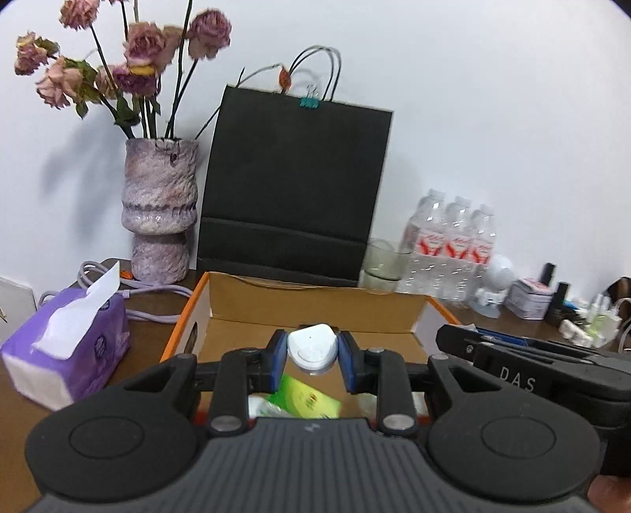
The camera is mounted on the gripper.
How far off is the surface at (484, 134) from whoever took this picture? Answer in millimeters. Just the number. 488
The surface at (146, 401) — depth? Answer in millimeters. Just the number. 61
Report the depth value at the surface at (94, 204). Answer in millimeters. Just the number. 485
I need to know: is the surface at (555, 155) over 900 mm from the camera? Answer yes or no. No
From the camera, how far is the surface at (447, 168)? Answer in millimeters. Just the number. 512
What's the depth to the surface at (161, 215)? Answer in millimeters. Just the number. 393
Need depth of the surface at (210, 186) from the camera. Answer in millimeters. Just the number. 392
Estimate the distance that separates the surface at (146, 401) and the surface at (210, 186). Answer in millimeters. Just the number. 377
